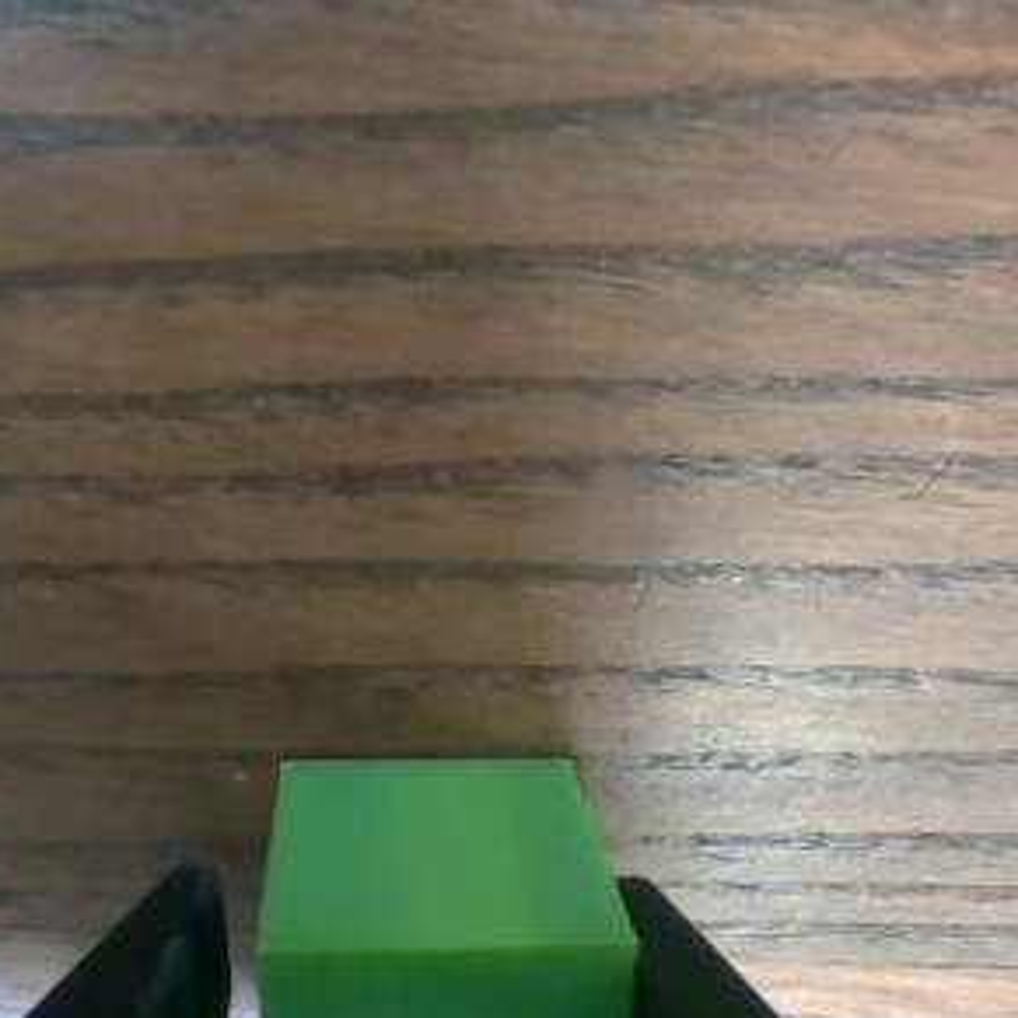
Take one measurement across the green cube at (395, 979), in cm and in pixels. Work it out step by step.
True size: about 2.4 cm
Edges: (260, 979), (631, 979)
Apparent size = 631 - 260 = 371 px
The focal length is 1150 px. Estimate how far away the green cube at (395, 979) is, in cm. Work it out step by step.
Distance = focal length * true size / apparent size = 1150 * 2.4 / 371 = 7.4 cm
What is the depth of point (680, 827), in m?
0.108
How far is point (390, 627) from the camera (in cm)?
10.0
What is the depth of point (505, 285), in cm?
9.2
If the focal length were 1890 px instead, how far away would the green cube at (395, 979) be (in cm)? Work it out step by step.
Distance = focal length * true size / apparent size = 1890 * 2.4 / 371 = 12.2 cm
